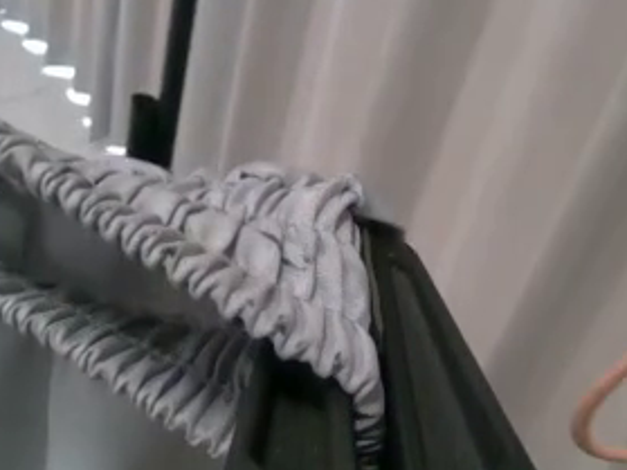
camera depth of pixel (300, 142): 1.60 meters
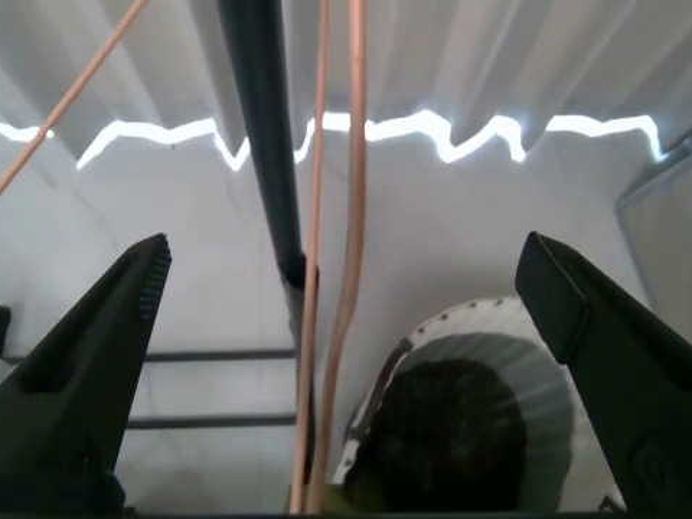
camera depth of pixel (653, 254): 1.16 meters
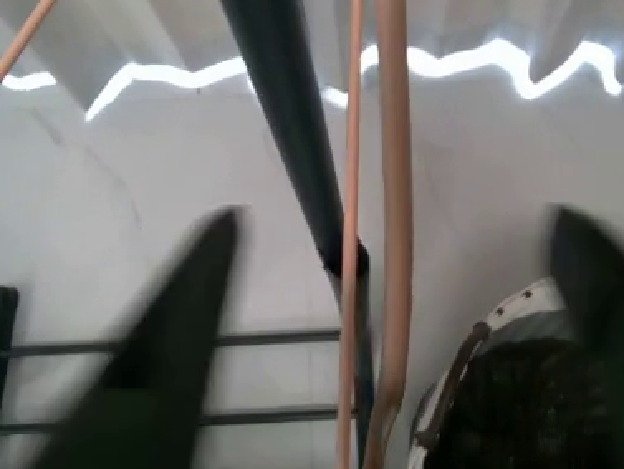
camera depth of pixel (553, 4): 0.98 meters
